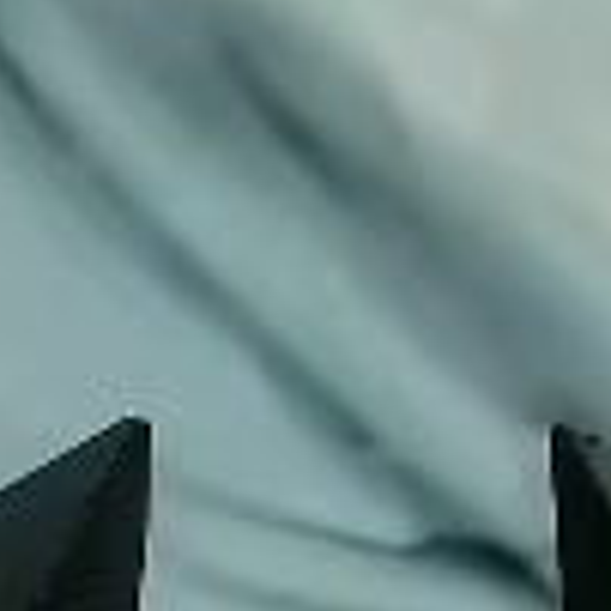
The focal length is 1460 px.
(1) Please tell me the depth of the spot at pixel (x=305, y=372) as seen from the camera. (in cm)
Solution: 29.7 cm from the camera.
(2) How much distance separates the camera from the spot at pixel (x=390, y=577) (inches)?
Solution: The depth is 12.2 in.
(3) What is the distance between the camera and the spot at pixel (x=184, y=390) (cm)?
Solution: Somewhere near 28.6 cm.
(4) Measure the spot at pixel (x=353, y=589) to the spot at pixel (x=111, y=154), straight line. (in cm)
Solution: roughly 10.4 cm
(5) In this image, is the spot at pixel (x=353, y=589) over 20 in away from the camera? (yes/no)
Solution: no
